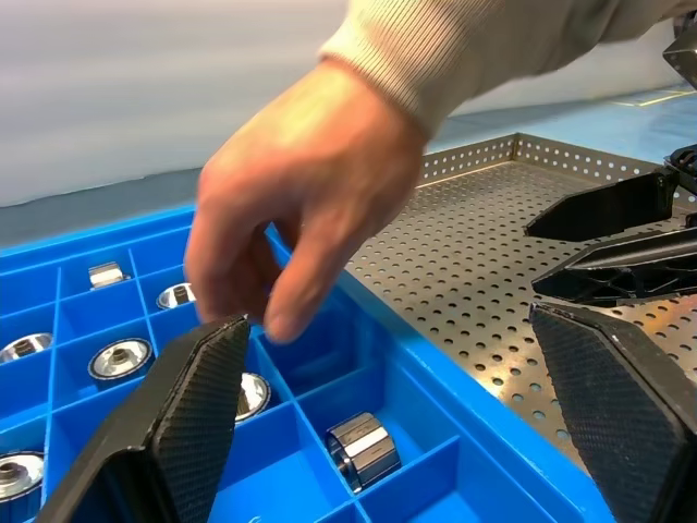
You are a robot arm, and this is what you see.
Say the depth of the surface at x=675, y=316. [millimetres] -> 298 millimetres
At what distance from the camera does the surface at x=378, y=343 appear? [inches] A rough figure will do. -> 8 inches
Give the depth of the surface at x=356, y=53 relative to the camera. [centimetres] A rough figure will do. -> 15 centimetres
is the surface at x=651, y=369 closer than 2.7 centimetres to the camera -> No
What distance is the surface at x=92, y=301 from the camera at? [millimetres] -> 255 millimetres
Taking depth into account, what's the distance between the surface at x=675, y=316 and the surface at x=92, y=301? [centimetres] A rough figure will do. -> 39 centimetres
